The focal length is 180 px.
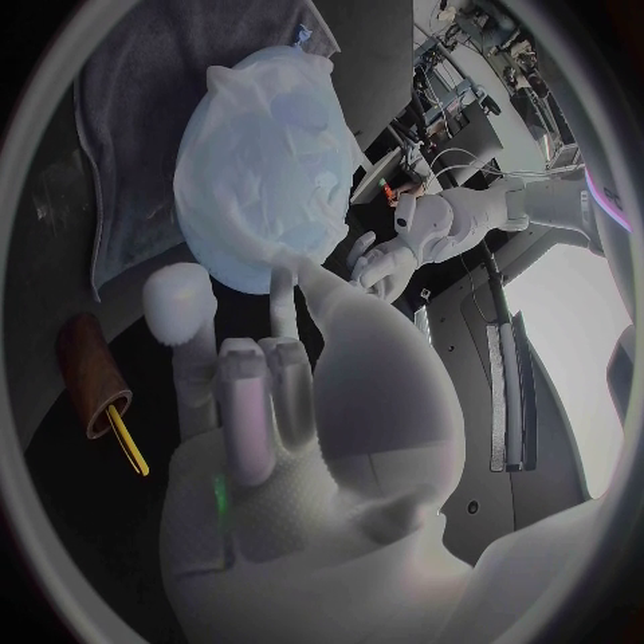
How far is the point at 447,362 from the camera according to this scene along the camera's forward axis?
1.678 metres
